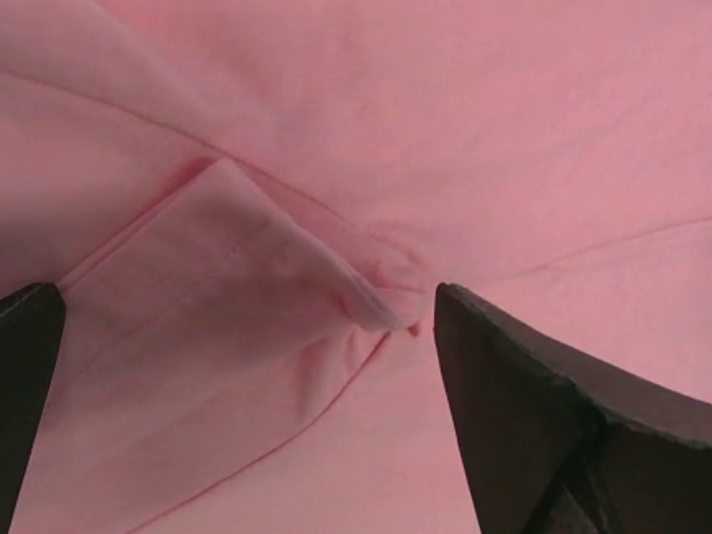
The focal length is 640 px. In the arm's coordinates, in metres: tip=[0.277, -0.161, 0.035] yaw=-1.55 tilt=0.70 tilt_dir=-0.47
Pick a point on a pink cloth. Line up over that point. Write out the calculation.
Pink cloth: at (245, 112)
Going straight down, the gripper lands at: (216, 265)
Error right in the picture ≈ 0.010 m
Error up in the picture ≈ 0.039 m
Picture right, in the arm's axes = (cos(yaw), sin(yaw)) = (cos(-1.55), sin(-1.55)) = (0.021, -1.000)
Picture up, in the arm's axes = (-sin(yaw), cos(yaw)) = (1.000, 0.021)
Move = error right × picture right + error up × picture up = 0.010 × (0.021, -1.000) + 0.039 × (1.000, 0.021) = (0.039, -0.009) m
New position = tip + move = (0.277, -0.161) + (0.039, -0.009) = (0.316, -0.170) m
Length of the move = √(0.039² + (-0.009)²) = 0.040 m
Lined up before the move (within 0.02 m)? 0.040 ≥ 0.02, so no
